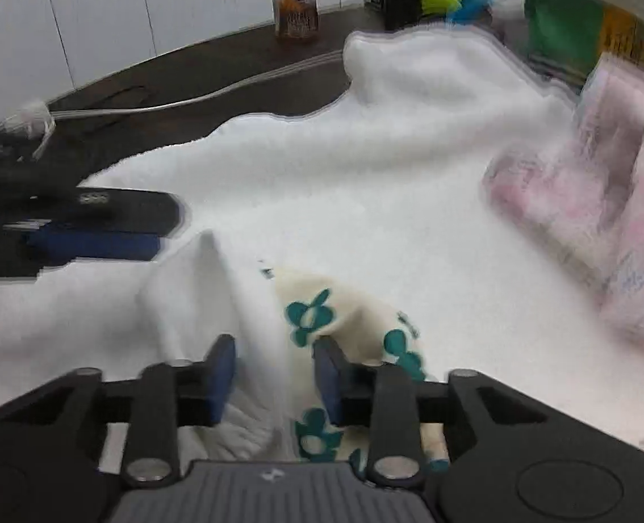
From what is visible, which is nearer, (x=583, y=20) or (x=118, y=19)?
(x=583, y=20)

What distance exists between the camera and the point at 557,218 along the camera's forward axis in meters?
0.208

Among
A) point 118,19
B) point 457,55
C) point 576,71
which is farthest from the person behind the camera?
point 118,19

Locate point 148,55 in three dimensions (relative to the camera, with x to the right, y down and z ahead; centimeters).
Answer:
(-75.8, -92.1, 162.1)

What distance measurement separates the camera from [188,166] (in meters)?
0.248

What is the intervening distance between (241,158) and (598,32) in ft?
1.501

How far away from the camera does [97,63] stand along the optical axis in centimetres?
147.8

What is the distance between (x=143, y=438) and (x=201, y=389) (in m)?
0.026

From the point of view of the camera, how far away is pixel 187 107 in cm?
38.5

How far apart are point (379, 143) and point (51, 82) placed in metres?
1.719

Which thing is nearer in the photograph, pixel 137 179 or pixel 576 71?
pixel 137 179

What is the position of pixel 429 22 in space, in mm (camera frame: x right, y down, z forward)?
(184, -382, 595)

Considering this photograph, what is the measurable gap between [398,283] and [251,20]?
6.947 ft

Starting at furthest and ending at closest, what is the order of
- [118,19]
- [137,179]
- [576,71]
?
[118,19]
[576,71]
[137,179]

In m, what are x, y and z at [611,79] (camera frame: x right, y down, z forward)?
(0.197, -0.116, 0.215)

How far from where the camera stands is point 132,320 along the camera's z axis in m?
0.182

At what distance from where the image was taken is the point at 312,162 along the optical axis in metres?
0.263

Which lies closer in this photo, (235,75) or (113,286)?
(113,286)

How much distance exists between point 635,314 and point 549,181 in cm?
10.3

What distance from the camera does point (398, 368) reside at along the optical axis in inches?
3.93

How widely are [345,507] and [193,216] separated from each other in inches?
8.55

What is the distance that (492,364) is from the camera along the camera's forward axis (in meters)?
0.168

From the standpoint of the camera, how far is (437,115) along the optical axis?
27.9 centimetres
